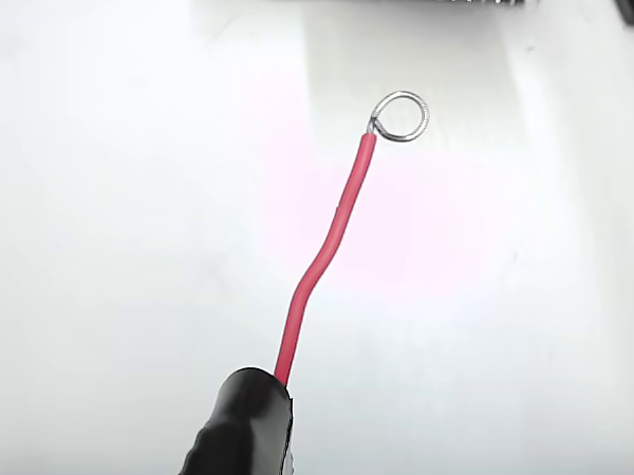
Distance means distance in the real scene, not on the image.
1. how far apart the point at <303, 230> and the point at <256, 77>
Say it as you would aloud.
Seven centimetres.
2. What's the 3D distance the point at <192, 3> to the point at <360, 312>? Say it as you would aloud.
Seventeen centimetres.
3. How far from the camera would you say the point at <360, 312> is? Say it as you would aloud.
Twenty-five centimetres.
4. Depth of the point at <192, 3> from the viewer? Say it as you would aloud.
Thirty-two centimetres.
